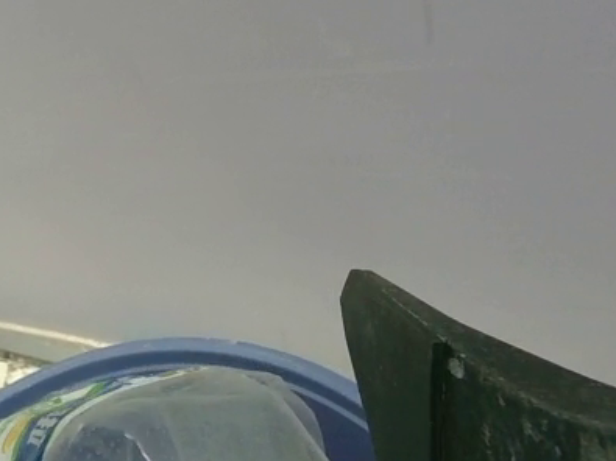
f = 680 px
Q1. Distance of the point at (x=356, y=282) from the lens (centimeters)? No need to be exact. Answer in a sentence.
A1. The picture puts the point at (x=356, y=282) at a depth of 15 centimetres.

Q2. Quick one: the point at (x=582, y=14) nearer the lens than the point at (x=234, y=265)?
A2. yes

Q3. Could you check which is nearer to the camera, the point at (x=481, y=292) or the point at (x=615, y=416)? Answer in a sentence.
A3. In the comparison between the point at (x=481, y=292) and the point at (x=615, y=416), the closer to the camera is the point at (x=615, y=416).

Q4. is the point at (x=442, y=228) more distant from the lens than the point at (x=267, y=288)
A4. no

